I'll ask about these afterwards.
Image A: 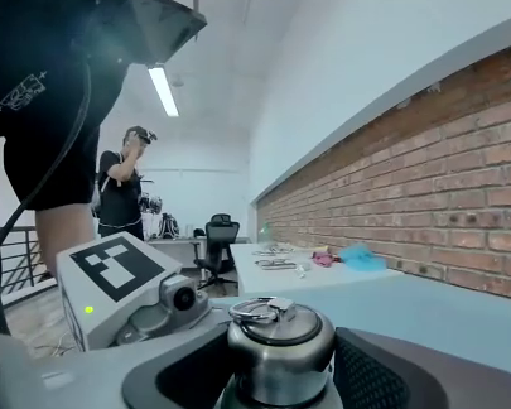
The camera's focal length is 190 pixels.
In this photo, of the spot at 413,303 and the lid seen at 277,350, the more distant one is the spot at 413,303.
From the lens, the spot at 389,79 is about 0.514 metres away.
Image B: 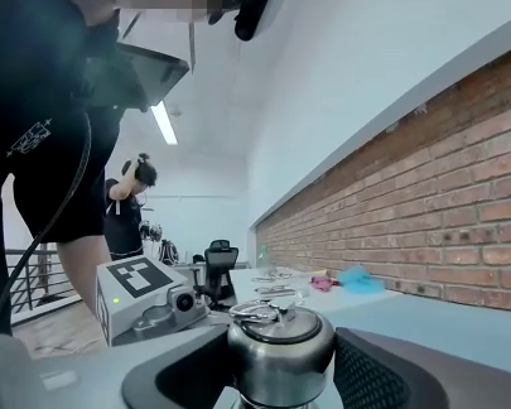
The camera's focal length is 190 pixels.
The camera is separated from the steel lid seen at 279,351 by 0.058 metres.
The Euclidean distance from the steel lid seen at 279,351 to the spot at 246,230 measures 3.937 metres.
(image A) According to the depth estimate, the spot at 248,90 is 2.995 metres from the camera.
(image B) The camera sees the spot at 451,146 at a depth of 0.402 metres.
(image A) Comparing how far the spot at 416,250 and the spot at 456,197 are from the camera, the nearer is the spot at 456,197.
